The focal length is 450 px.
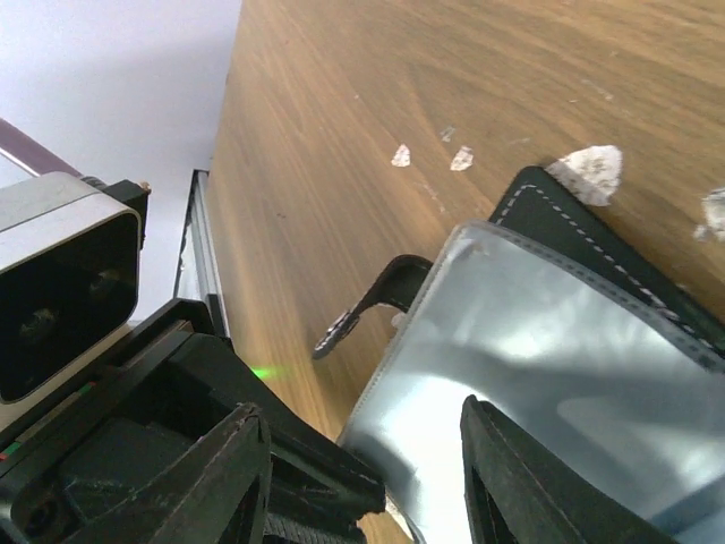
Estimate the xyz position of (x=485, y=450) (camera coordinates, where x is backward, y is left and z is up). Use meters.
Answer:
(-0.082, -0.022, -0.033)

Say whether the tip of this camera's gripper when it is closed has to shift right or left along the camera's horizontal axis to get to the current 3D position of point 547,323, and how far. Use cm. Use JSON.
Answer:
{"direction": "right", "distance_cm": 3.6}

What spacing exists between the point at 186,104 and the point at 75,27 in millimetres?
118

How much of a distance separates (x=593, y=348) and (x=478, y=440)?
0.03m

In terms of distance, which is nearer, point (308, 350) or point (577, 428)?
point (577, 428)

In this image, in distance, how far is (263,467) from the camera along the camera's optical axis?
3.72 inches

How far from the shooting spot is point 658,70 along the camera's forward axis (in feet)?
0.28

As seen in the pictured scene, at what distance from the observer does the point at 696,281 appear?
79 millimetres

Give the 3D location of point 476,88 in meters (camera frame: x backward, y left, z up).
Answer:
(-0.131, -0.033, 0.055)

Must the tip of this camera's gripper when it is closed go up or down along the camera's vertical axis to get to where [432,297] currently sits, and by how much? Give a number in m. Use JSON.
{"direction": "up", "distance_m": 0.027}

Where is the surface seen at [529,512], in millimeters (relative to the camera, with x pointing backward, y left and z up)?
(-63, -24, -34)

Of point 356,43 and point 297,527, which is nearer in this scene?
point 297,527

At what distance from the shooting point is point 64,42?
42.6 cm

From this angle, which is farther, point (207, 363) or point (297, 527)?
point (207, 363)

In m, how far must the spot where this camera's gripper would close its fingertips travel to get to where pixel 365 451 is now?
0.04

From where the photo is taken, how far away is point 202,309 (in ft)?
0.59

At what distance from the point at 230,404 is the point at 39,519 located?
52 mm

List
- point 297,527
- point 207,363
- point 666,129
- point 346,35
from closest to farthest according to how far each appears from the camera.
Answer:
point 666,129 < point 297,527 < point 207,363 < point 346,35

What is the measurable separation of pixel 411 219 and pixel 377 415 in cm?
6.8

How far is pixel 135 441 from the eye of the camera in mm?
120

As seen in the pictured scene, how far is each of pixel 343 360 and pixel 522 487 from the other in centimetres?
13.4

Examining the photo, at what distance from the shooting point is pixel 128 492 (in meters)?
0.11

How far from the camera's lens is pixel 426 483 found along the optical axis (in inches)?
4.55

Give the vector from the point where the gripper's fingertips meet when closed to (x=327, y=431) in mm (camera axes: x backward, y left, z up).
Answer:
(-110, 17, -40)

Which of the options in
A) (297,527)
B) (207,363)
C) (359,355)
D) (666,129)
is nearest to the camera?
(666,129)

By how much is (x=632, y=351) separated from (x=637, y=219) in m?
0.03

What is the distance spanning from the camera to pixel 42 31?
0.41 meters
